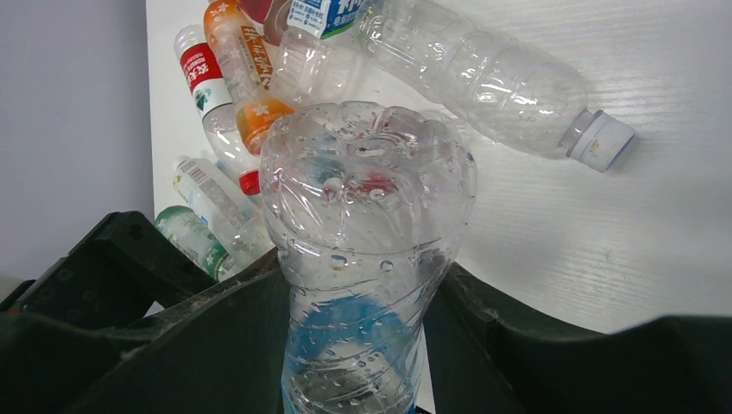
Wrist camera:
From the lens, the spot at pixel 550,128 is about 26.7 cm away.
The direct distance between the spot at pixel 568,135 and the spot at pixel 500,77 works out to 6.8 cm.
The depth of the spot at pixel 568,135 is 26.1 cm.
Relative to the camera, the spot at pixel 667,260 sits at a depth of 23.3 cm.
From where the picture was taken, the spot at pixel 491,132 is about 29.4 cm away.
